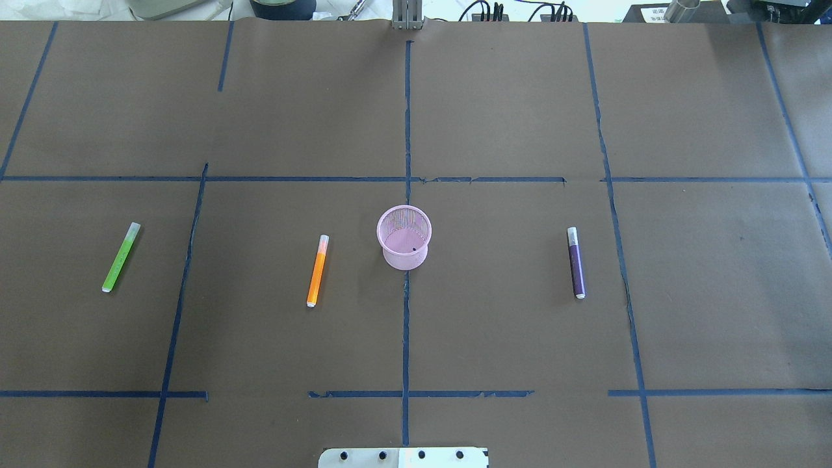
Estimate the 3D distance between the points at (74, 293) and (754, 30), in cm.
151.0
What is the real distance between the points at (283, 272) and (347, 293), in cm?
12.5
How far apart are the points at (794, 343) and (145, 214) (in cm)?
119.5
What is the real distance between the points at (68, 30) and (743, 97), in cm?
149.8
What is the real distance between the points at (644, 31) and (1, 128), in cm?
139.0
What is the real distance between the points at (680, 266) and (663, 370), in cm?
19.4
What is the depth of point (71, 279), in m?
0.821
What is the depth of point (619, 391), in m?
0.762
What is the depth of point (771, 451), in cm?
73.4
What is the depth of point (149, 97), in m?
0.966
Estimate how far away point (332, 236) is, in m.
0.853
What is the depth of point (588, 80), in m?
0.984
